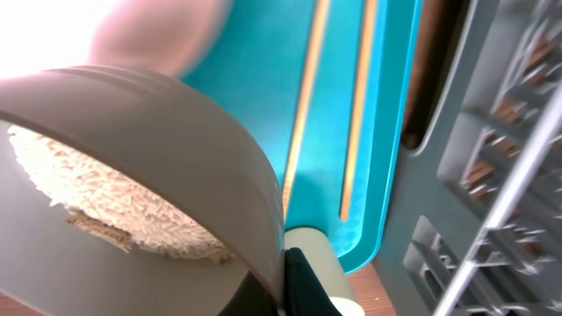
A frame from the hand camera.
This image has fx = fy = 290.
Which one is deeper in the image, the spot at pixel (444, 132) or the spot at pixel (277, 258)?
Options: the spot at pixel (444, 132) | the spot at pixel (277, 258)
the spot at pixel (444, 132)
How far is the spot at pixel (111, 275) from where the picture was taken?
Options: 226 mm | 437 mm | 117 mm | 842 mm
117 mm
The spot at pixel (251, 12) is how far from the camera?
Options: 110 mm | 177 mm
177 mm
How far apart, point to point, are the spot at pixel (251, 12) and the spot at pixel (444, 132)?
Options: 80 mm | 472 mm | 261 mm | 145 mm
145 mm
